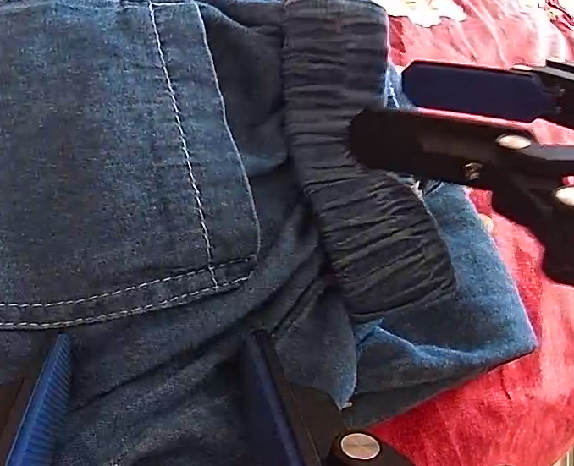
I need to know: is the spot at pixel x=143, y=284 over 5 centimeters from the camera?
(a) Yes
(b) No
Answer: (a)
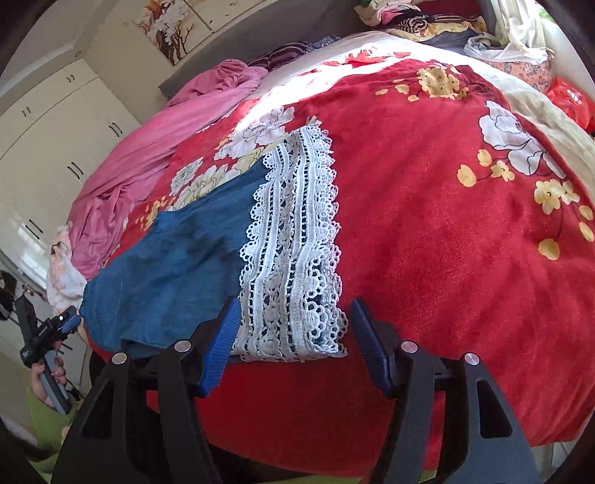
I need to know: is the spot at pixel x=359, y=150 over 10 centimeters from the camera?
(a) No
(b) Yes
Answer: (b)
